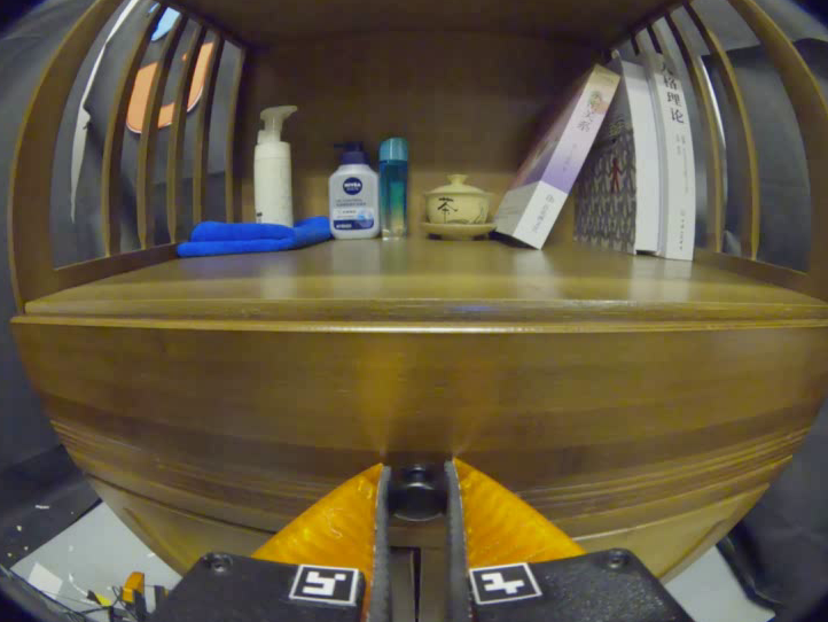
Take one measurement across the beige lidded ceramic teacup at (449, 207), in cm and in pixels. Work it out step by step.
Actual span ≈ 7.3 cm
Edges: (424, 207), (492, 207)
Span in pixels = 492 - 424 = 68 px
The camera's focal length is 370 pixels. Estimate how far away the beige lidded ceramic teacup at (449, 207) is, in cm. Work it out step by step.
Distance from the camera = focal length × actual span / span in pixels = 370 × 7.3 / 68 = 39.7 cm
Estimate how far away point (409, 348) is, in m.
0.122
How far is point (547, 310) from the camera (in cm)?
12.2
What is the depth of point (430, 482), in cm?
12.4
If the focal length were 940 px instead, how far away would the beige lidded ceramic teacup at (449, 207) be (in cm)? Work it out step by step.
Distance from the camera = focal length × actual span / span in pixels = 940 × 7.3 / 68 = 100.9 cm
